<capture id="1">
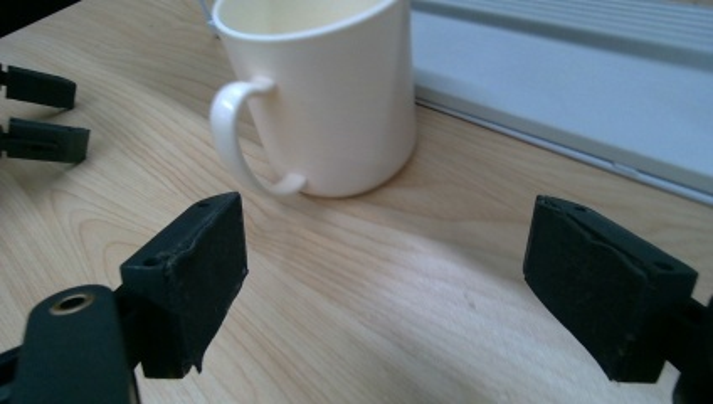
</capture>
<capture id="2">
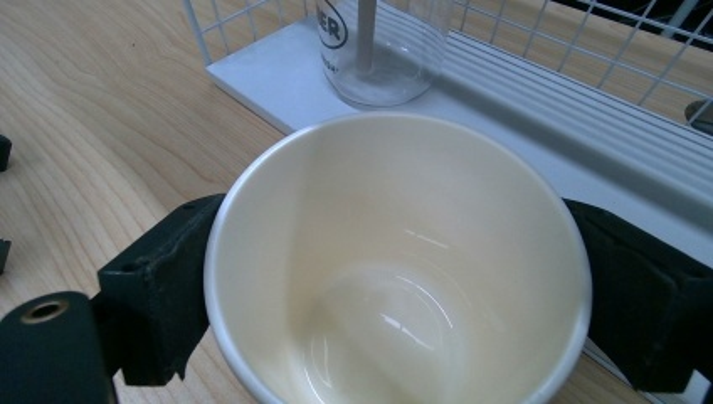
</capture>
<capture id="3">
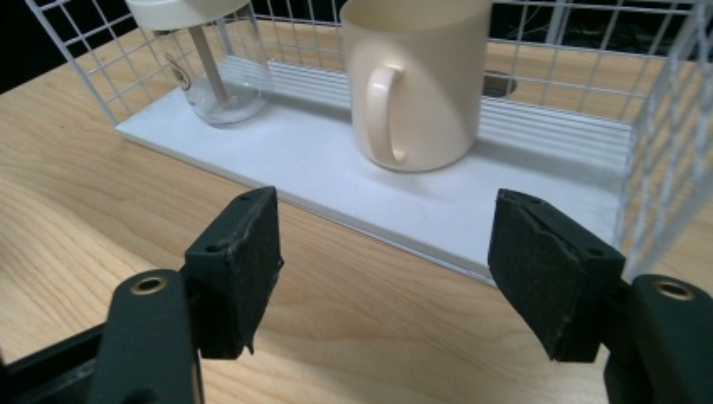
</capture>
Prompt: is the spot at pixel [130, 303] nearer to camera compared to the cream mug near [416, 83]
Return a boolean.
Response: True

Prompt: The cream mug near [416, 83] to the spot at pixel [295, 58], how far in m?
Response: Straight line: 0.267 m.

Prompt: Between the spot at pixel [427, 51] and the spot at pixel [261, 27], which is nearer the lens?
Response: Closer: the spot at pixel [427, 51]

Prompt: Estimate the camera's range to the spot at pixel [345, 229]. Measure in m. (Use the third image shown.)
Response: 0.234 m or so.

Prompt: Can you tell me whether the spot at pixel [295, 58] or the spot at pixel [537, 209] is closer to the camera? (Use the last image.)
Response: It looks like the spot at pixel [537, 209] is nearer.

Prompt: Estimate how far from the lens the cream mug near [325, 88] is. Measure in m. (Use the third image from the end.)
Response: Around 0.140 m.

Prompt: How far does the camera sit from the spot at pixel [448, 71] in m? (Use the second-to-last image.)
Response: 0.236 m or so.

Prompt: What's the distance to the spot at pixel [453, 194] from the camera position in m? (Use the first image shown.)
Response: Estimated at 0.186 m.

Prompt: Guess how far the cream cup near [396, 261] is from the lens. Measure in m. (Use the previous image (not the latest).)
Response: The depth is 0.131 m.

